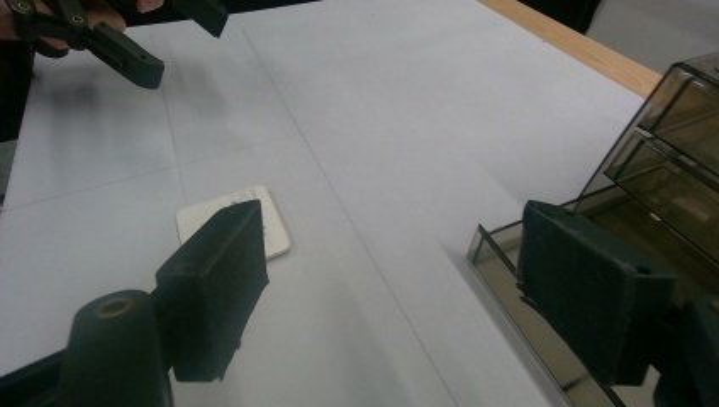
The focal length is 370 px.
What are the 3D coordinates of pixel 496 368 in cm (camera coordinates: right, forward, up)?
(6.4, 17.2, -7.8)

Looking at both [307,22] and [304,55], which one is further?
[307,22]

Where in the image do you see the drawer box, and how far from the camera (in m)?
(670, 128), 0.170 m

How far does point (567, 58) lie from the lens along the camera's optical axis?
0.372 m

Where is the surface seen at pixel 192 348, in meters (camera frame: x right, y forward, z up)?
(-0.031, 0.069, -0.027)

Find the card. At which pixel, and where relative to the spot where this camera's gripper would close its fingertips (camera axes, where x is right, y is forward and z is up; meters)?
[275,229], offset (-0.058, 0.105, -0.009)

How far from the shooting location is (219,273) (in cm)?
7.2

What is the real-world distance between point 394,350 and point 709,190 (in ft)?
0.523

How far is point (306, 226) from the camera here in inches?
8.91

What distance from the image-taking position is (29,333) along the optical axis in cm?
18.0

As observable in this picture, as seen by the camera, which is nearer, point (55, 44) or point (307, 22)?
point (55, 44)

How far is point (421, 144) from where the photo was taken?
0.279 meters

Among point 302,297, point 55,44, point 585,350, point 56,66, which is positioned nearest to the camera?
point 585,350

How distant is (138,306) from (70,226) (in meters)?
0.212

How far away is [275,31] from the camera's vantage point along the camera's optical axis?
397mm

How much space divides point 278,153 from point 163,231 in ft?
0.307

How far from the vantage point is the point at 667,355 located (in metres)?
0.064

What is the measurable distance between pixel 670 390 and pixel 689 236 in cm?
15.5

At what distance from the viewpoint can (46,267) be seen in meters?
0.204
